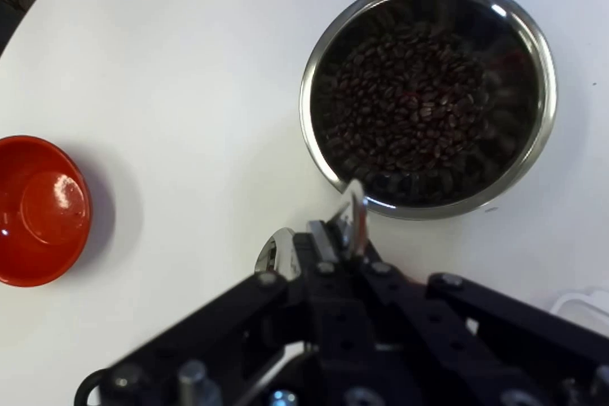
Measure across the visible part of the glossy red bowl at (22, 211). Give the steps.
True size ≈ 16.0 cm
Edges: (23, 136), (23, 286)
Apparent size = 286 - 136 = 150 px
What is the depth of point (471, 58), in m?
0.374
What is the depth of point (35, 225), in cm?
49.6
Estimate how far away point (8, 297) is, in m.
0.523
